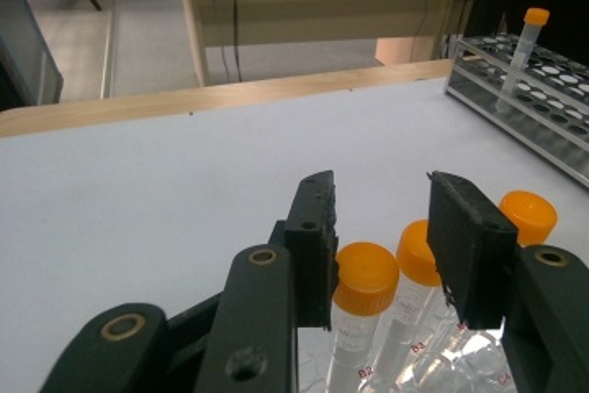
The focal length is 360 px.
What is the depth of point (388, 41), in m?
2.202
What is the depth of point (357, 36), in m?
1.658
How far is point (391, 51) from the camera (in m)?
2.162
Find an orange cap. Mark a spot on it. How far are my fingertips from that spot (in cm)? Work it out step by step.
Where the fingertips would meet: pixel (378, 202), depth ~ 11.2 cm
Orange cap: pixel (368, 272), depth ~ 10.2 cm
Ahead = object depth - fingertip depth = 10.2 - 11.2 = -1.0 cm
Right of the fingertips ~ -0.3 cm
Down from the fingertips ~ 2.0 cm
Distance = sqrt(ahead**2 + right**2 + down**2) = sqrt((-1.0)**2 + (-0.3)**2 + 2.0**2) = 2.3 cm
